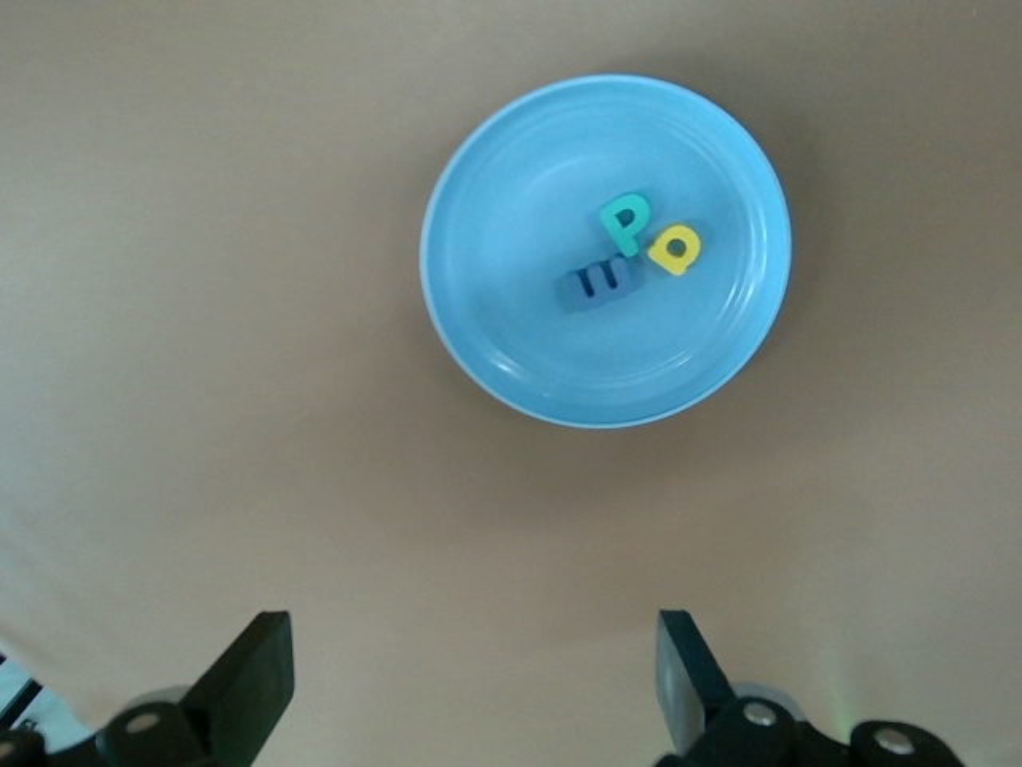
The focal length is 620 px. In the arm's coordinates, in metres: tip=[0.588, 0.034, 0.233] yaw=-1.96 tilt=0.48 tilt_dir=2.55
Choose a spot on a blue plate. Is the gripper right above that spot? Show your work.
Blue plate: pixel (481, 178)
Spot straight below the gripper: (536, 284)
Error right in the image ≈ -0.030 m
Error up in the image ≈ 0.061 m
Image right, in the arm's axes = (cos(yaw), sin(yaw)) = (cos(-1.96), sin(-1.96)) = (-0.379, -0.925)
Image up, in the arm's axes = (-sin(yaw), cos(yaw)) = (0.925, -0.379)
Move = error right × image right + error up × image up = -0.030 × (-0.379, -0.925) + 0.061 × (0.925, -0.379) = (0.068, 0.005) m
Goal = tip + move = (0.588, 0.034) + (0.068, 0.005) = (0.656, 0.039) m
Distance to move = √(0.068² + 0.005²) = 0.068 m
Lined up (within 0.02 m)? 0.068 ≥ 0.02, so no
